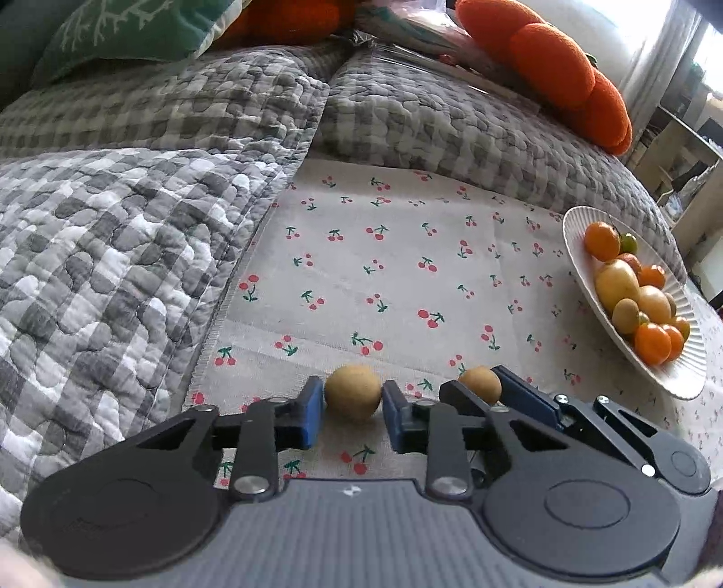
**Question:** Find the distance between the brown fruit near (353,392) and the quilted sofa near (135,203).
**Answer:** The distance is about 15.0 cm.

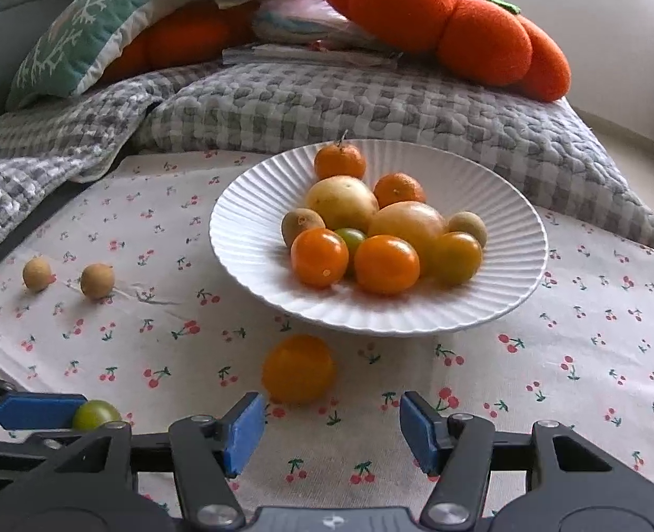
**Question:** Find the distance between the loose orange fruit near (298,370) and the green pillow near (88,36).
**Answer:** The distance is about 55.0 cm.

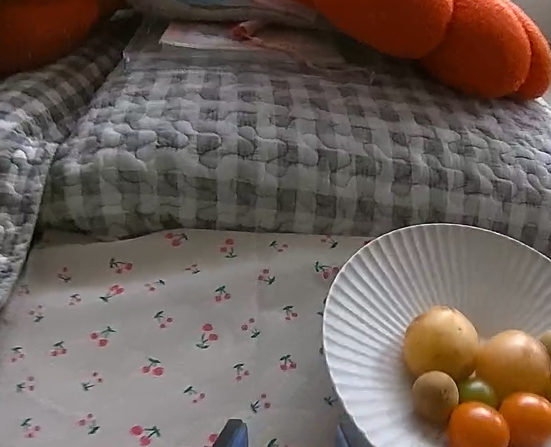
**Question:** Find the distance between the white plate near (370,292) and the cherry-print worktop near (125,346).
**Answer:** The distance is about 16.3 cm.

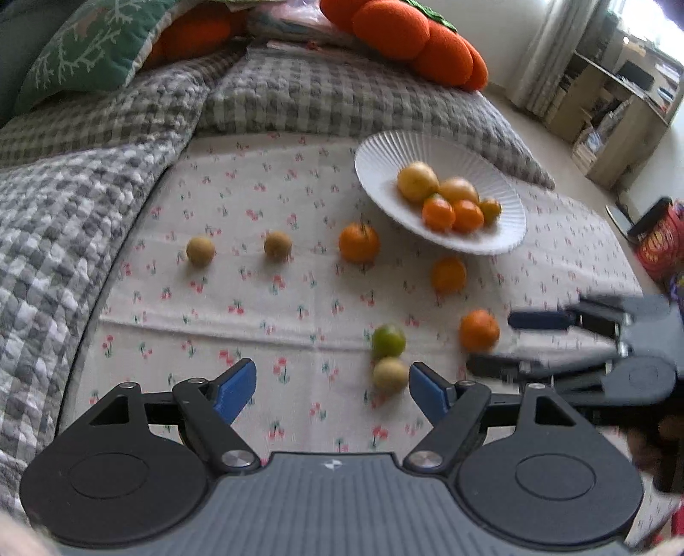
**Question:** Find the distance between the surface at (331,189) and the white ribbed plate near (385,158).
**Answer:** The distance is about 7.8 cm.

